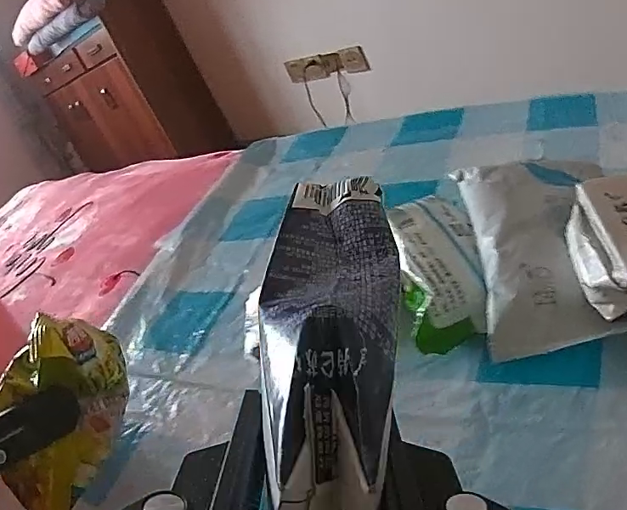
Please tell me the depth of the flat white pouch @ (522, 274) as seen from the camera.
216 mm

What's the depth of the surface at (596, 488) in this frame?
160 mm

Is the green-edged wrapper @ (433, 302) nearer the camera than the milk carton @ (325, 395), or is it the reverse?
the milk carton

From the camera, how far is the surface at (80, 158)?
2674 mm

